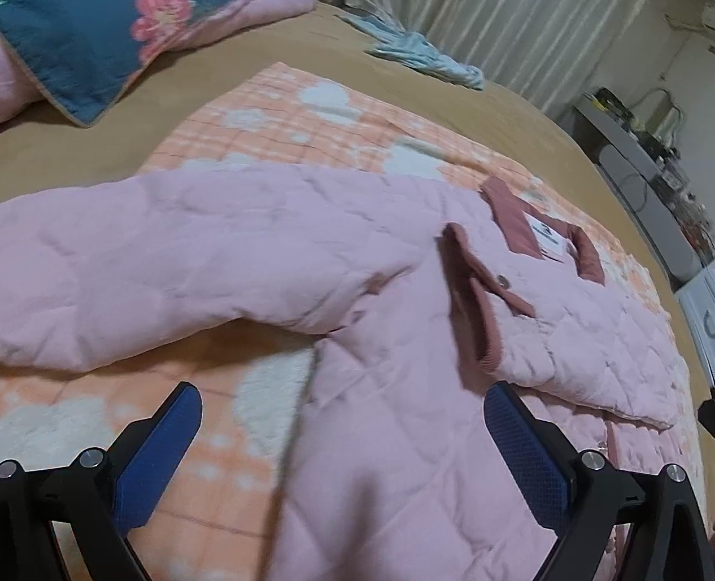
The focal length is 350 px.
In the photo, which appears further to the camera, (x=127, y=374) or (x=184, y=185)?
(x=184, y=185)

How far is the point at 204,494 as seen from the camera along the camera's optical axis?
146 mm

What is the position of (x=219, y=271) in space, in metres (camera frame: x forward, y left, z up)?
(0.176, 0.074, 0.010)

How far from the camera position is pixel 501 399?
10.1 centimetres

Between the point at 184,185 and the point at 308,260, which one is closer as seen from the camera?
the point at 308,260

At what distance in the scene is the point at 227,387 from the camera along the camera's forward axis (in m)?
0.190

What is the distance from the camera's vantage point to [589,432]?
25.5cm

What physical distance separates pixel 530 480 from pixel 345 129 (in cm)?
46.3

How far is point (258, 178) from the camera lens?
10.34 inches

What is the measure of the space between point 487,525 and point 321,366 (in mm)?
146

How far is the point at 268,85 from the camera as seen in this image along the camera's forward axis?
45.4 centimetres

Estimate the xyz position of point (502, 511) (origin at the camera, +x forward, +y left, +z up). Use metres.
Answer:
(0.175, -0.094, -0.140)

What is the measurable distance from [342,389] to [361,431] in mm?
26

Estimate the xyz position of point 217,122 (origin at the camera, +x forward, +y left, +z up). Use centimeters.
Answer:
(36.2, 16.8, 20.4)

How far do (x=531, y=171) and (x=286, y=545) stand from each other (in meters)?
0.785

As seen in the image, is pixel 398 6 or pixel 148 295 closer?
pixel 148 295

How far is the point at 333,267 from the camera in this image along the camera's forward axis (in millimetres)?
216

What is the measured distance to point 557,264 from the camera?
0.420m

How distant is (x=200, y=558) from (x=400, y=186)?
35.3 centimetres

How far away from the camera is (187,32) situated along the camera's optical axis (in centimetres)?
38.6

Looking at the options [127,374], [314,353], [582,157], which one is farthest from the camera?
[582,157]

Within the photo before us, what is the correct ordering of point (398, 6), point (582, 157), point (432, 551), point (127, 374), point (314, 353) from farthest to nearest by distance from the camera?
point (398, 6) > point (582, 157) > point (314, 353) > point (127, 374) > point (432, 551)

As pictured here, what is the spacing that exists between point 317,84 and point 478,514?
0.601 metres
